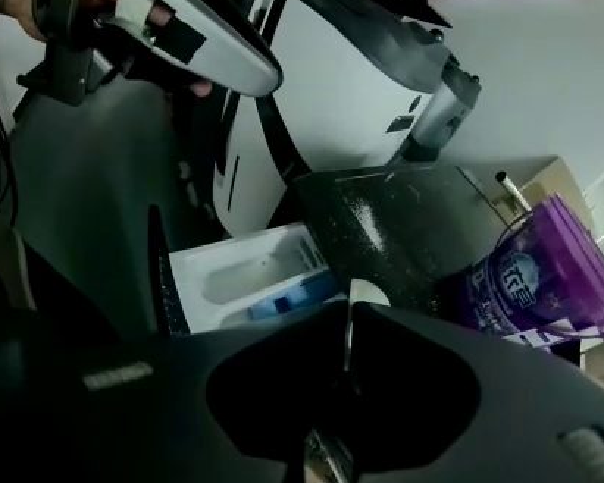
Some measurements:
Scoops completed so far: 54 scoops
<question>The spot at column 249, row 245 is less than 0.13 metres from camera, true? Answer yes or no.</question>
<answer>no</answer>
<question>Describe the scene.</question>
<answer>A tilted, dim view shows a white open container with a blue item in it, next to a dark box-like surface with a white powdery smear. A purple bucket stands to the right, and white and grey robot-like equipment is at the top. Dark gripper parts fill the bottom of the view.</answer>
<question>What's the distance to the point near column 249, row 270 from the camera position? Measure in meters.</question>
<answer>It's about 0.271 metres away.</answer>
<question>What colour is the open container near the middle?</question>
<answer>White</answer>
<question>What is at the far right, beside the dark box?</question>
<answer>It is a plastic bucket with printed writing on its side.</answer>
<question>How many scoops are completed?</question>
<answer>54 scoops</answer>
